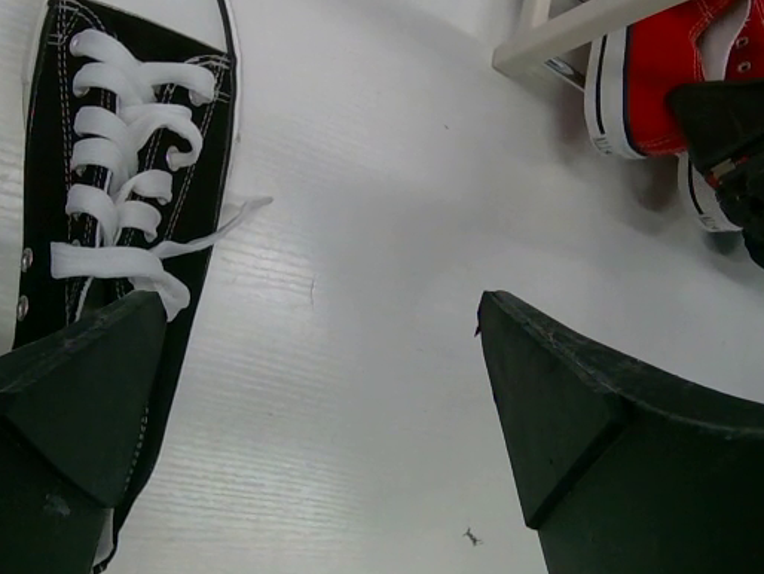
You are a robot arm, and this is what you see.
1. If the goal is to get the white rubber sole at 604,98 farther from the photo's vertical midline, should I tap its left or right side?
left
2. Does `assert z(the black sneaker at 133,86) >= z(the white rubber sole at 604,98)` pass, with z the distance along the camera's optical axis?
no
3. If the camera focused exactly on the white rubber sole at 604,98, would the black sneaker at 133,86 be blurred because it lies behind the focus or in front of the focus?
in front of the focus
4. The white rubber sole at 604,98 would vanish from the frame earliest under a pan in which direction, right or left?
left
